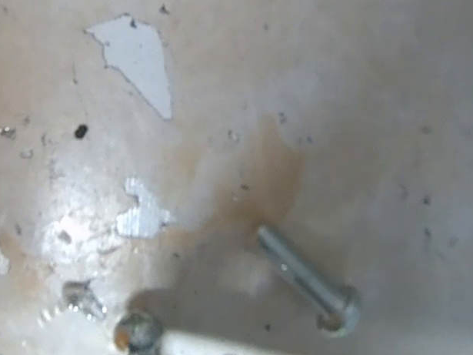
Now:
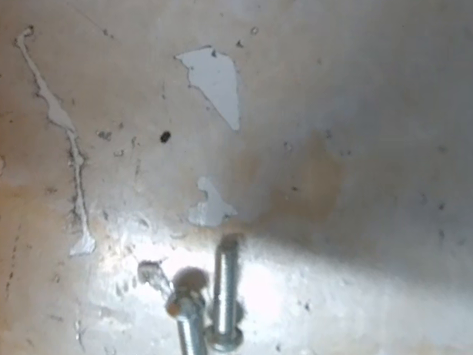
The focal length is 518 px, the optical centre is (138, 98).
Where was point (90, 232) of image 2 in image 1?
[2, 250]
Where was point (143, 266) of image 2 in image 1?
[69, 288]
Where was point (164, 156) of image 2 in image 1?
[82, 155]
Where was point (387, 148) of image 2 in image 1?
[356, 131]
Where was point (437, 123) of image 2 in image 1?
[418, 97]
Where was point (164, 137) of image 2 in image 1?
[80, 131]
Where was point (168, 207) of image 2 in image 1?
[93, 216]
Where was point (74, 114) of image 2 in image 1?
out of view
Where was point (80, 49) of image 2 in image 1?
out of view
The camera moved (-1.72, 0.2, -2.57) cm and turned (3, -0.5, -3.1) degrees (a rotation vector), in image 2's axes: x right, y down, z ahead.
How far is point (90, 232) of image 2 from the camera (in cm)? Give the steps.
In image 1: (2, 250)
Lens distortion: small, but non-square pixels can throw off triangulation
Estimated depth ≈ 13.3 cm
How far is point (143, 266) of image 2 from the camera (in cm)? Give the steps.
In image 1: (69, 288)
Lens distortion: small, but non-square pixels can throw off triangulation
Estimated depth ≈ 13.3 cm
